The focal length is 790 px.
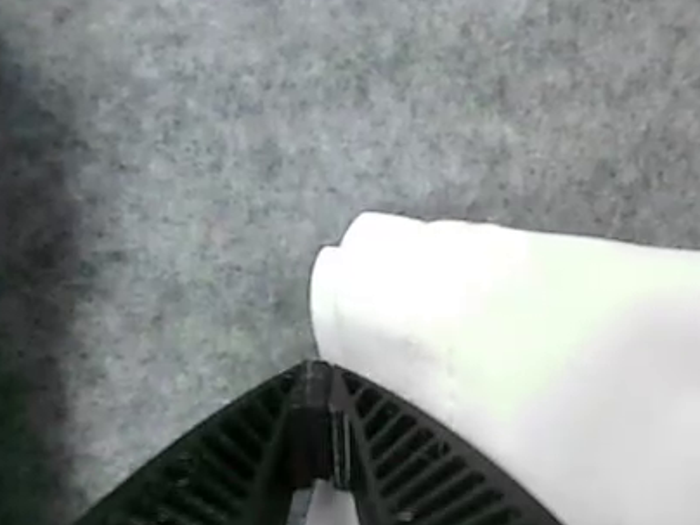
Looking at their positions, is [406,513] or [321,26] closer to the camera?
[406,513]

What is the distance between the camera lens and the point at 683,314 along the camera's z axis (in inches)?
4.67

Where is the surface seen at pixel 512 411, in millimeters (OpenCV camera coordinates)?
(25, 23, 120)

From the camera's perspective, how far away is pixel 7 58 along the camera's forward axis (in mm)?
122

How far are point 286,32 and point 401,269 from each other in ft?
0.134

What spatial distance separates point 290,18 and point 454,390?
2.48 inches

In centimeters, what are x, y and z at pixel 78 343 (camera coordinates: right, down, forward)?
(-4.2, 1.3, 12.3)

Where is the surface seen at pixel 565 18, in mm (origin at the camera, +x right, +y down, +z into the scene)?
(34, -38, 123)

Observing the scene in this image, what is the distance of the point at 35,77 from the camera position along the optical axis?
122 mm

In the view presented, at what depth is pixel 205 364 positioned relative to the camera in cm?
12.4

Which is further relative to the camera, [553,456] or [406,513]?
[553,456]

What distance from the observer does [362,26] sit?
12.2 centimetres

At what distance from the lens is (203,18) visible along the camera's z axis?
4.80 inches

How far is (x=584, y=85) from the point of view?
123mm

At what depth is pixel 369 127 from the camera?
12.3 cm

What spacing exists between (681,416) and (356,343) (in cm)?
5.0

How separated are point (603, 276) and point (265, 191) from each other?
53 millimetres

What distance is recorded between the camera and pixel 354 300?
0.120 m

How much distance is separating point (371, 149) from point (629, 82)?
4.2 cm

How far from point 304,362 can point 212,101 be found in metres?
0.043

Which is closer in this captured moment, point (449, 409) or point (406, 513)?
point (406, 513)
